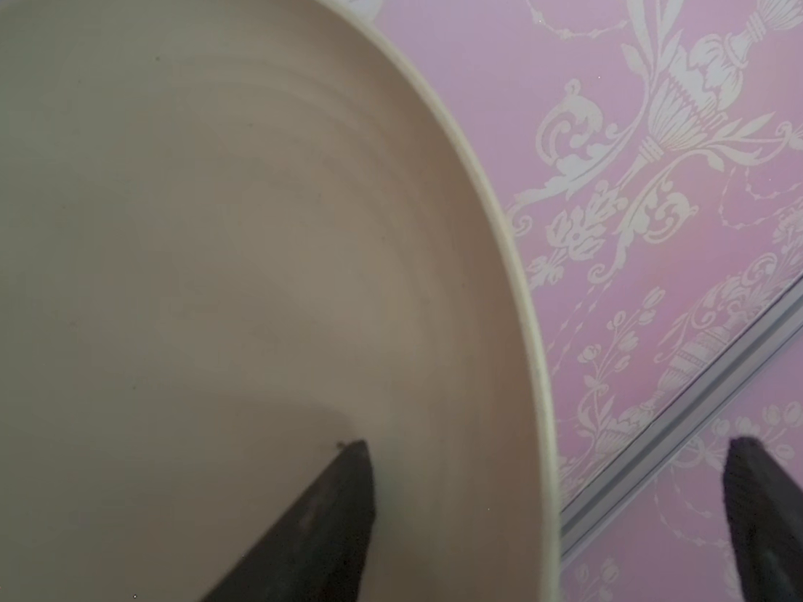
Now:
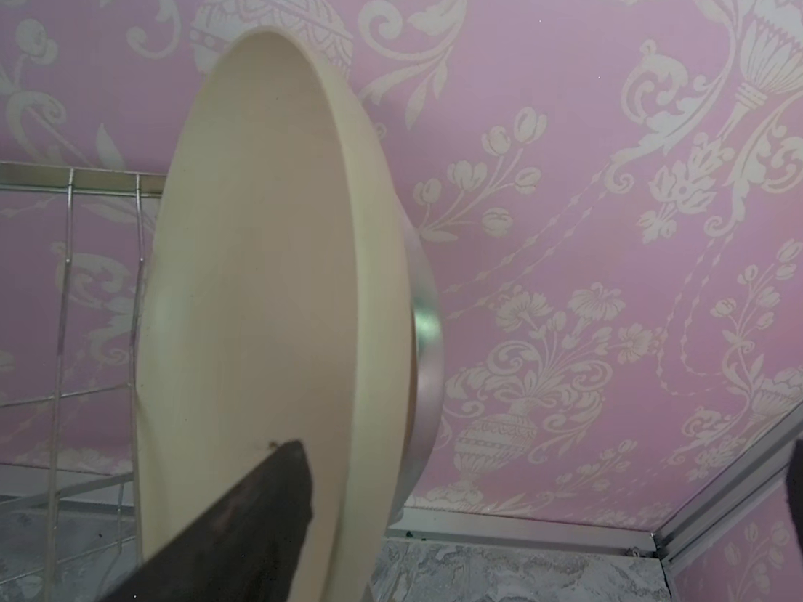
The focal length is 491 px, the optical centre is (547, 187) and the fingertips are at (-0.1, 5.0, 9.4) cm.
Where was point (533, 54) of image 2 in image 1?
[454, 72]
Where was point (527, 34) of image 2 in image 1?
[452, 47]
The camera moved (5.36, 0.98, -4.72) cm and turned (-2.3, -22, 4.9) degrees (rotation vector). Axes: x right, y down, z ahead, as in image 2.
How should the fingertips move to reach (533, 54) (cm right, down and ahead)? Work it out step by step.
In image 1: (454, 72)
Lens distortion: small
Corrected for the turn = (454, 72) rotated by (2.3, 22, -4.9) degrees = (634, 51)
Parallax in x = 634 - 533 = 101 px
Pixels from centre = 634 - 547 = 87 px
Depth = (focal length * move right - pixels from centre * move ahead) / parallax = (491 * 5.36 - 87 * (-4.72)) / 101 = (2631.76 - (-410.64)) / 101 = 3042.4 / 101 = 30.1 cm
Right of the camera: about -0.8 cm
Down from the camera: about -7.6 cm
Offset = (right, down, depth) - fingertips = (-0.8, -7.6, 30.1) - (-0.1, 5.0, 9.4) = (-0.7, -12.6, 20.7) cm
Is that point where the fingertips would close? no
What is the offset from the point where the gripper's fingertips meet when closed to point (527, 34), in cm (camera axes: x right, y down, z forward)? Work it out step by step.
In image 1: (452, 47)
Lens distortion: small
Corrected for the turn = (452, 47) rotated by (2.3, 22, -4.9) degrees = (630, 26)
Parallax in x = 630 - 527 = 103 px
Pixels from centre = 630 - 547 = 83 px
Depth = (focal length * move right - pixels from centre * move ahead) / parallax = (491 * 5.36 - 83 * (-4.72)) / 103 = (2631.76 - (-391.76)) / 103 = 3023.52 / 103 = 29.4 cm
Right of the camera: about -1.2 cm
Down from the camera: about -8.6 cm
Offset = (right, down, depth) - fingertips = (-1.2, -8.6, 29.4) - (-0.1, 5.0, 9.4) = (-1.1, -13.6, 20.0) cm
Is that point where the fingertips would close? no
